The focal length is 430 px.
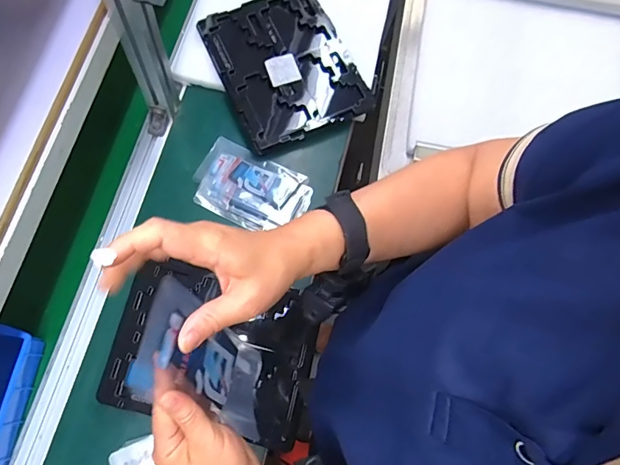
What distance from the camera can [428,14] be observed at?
3.131 ft

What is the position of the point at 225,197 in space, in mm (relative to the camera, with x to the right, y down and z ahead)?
(-139, -54, 681)

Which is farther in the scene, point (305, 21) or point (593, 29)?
point (593, 29)

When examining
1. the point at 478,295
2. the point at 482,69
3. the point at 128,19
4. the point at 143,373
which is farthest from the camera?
the point at 482,69

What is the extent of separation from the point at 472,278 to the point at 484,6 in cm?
81.5

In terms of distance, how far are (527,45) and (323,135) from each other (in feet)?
1.740

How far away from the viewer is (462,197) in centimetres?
40.0

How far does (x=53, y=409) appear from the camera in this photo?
1.831 feet

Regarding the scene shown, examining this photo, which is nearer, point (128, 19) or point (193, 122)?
point (128, 19)

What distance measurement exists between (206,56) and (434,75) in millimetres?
556

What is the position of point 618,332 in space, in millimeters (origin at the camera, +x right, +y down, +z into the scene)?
(135, 46, 206)

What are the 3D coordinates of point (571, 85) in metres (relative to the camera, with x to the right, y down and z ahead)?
(0.554, -0.310, 1.027)

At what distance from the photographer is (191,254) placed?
0.900 feet

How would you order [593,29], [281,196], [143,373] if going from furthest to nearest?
[593,29] > [281,196] > [143,373]

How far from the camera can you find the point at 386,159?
2.556ft

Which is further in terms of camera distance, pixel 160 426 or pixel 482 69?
pixel 482 69

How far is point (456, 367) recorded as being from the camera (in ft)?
0.854

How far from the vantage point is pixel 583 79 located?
101.1cm

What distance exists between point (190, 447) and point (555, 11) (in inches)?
38.94

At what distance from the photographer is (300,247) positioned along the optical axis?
0.327 meters

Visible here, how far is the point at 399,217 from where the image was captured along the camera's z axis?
398 millimetres

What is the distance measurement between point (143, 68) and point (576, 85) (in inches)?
35.80

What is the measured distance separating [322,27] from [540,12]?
1.414 feet
